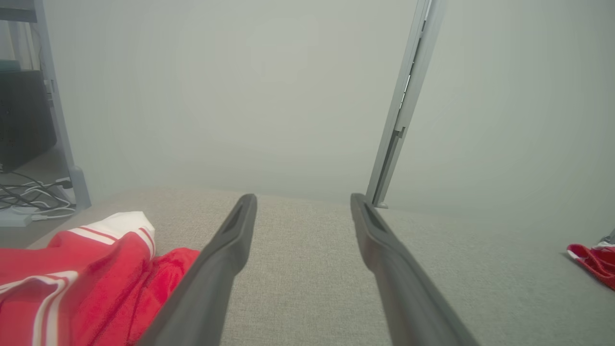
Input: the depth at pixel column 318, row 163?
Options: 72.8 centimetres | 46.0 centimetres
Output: 72.8 centimetres
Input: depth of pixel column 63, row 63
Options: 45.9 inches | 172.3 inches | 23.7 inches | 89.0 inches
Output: 23.7 inches
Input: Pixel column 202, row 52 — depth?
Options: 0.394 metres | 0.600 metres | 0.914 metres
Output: 0.600 metres
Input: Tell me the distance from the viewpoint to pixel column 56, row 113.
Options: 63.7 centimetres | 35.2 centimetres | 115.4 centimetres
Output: 63.7 centimetres
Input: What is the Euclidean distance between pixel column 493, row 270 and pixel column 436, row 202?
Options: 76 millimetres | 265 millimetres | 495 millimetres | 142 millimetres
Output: 495 millimetres
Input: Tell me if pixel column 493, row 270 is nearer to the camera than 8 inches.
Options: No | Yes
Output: No
